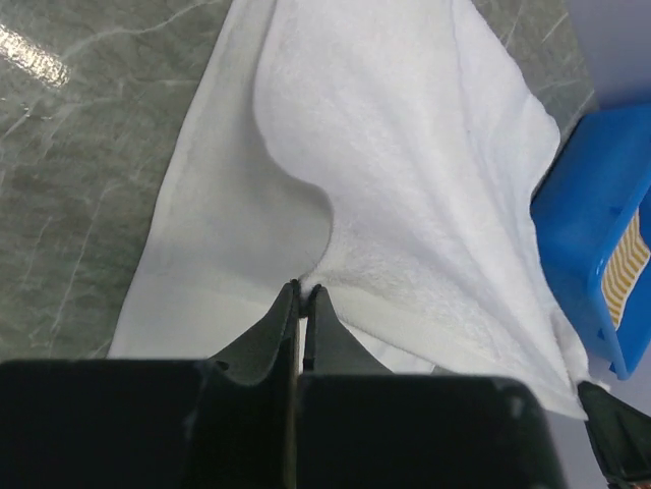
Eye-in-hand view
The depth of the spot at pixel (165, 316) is 28.5 centimeters.
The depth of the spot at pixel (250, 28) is 26.5 centimeters.
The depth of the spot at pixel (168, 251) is 27.3 centimeters.
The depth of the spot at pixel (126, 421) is 3.1 centimeters.
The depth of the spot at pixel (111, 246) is 25.1 centimeters.
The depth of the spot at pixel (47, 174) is 22.1 centimeters.
